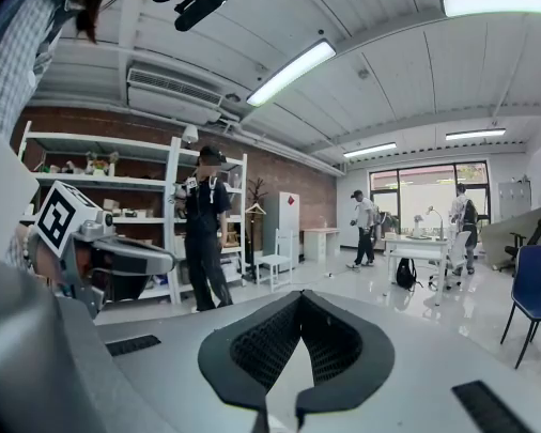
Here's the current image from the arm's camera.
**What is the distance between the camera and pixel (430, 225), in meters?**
2.988 m, roughly.

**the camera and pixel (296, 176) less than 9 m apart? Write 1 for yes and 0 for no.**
1

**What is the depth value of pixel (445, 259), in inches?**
It's roughly 44.2 in from the lens.

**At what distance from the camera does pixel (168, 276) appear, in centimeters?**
Roughly 176.3 cm from the viewpoint.

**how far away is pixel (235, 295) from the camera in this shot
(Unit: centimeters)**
It's 209.3 cm away.

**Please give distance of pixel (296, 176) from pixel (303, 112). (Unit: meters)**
I'd say 1.684 m.

